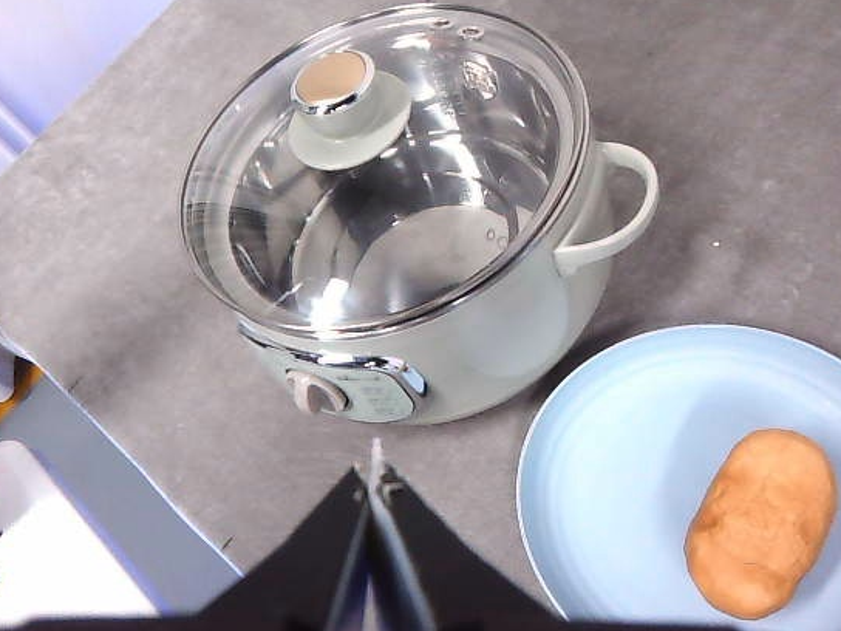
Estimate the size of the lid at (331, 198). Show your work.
Actual span: about 24.1 cm
Opposite edges: (201, 276), (566, 60)
Apparent span = sqrt((566 - 201)^2 + (276 - 60)^2) = 424 px
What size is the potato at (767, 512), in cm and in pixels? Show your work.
Actual span: about 8.9 cm
Opposite edges: (720, 608), (805, 437)
Apparent span = sqrt((805 - 720)^2 + (608 - 437)^2) = 191 px
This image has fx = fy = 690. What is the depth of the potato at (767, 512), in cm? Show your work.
Distance from the camera = focal length * actual span / apparent span = 690 * 8.9 / 191 = 32.2 cm
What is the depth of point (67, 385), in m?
0.583
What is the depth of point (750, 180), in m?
0.459
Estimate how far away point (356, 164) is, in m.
0.352
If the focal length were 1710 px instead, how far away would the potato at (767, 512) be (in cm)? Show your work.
Distance from the camera = focal length * actual span / apparent span = 1710 * 8.9 / 191 = 79.7 cm
